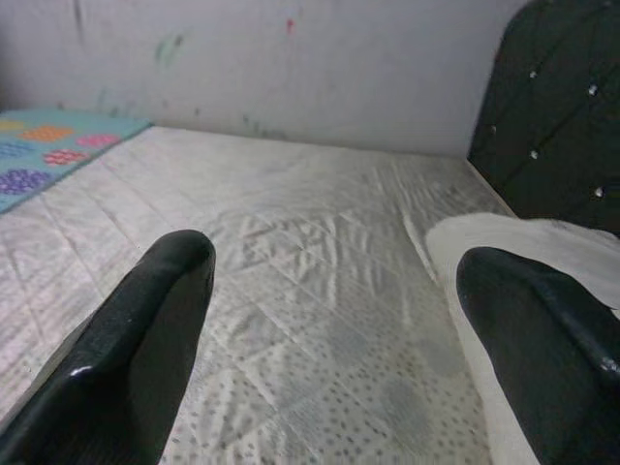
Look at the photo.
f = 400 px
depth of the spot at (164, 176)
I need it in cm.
About 109.5 cm from the camera.

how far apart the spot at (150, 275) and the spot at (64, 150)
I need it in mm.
~1346 mm

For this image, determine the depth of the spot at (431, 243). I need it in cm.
I'd estimate 83.7 cm.

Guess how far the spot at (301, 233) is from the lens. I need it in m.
It's about 0.895 m away.

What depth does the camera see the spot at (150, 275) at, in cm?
That's 7.6 cm.

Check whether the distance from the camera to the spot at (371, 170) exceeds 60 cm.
yes

